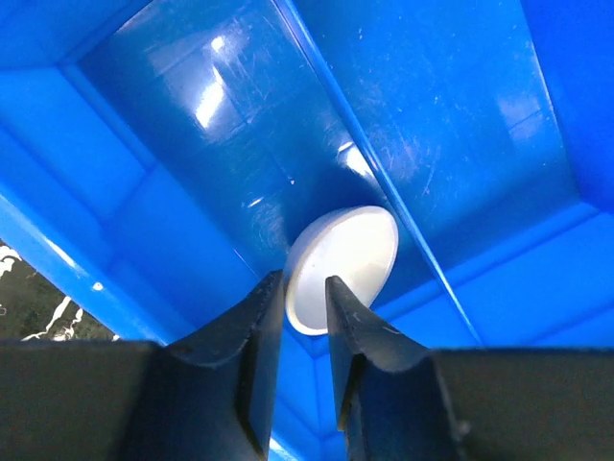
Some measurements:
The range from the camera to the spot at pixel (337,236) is 15 centimetres.
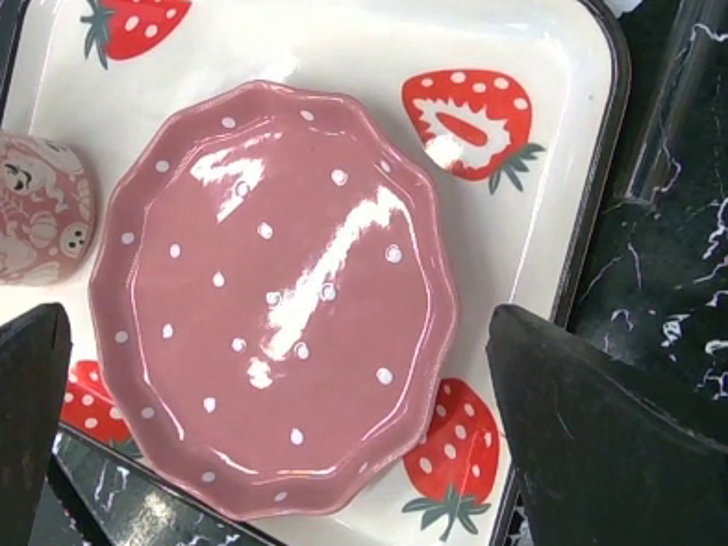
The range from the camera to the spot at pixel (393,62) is 32 centimetres.
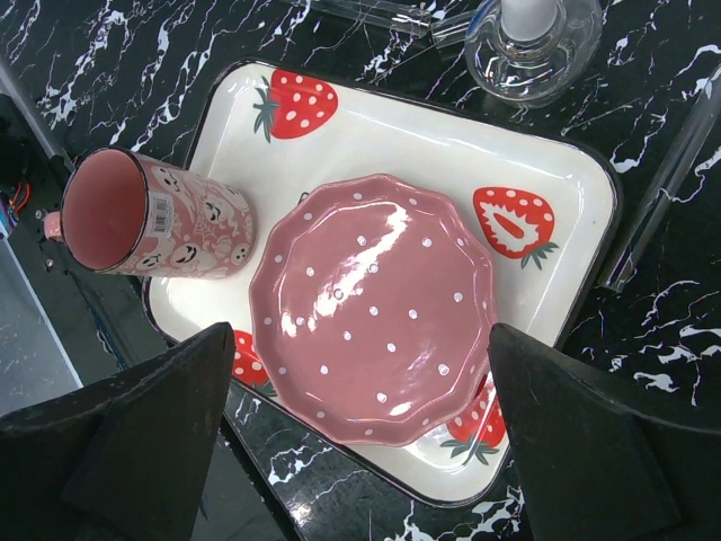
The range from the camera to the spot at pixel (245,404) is 39 centimetres.
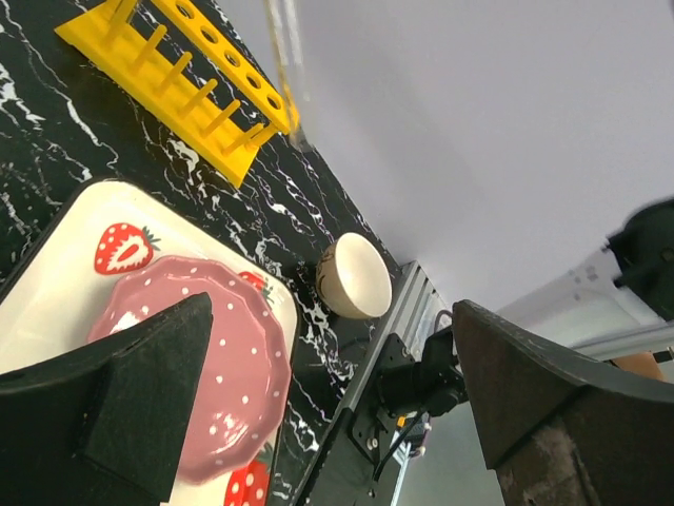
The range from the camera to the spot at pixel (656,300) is 33 centimetres.
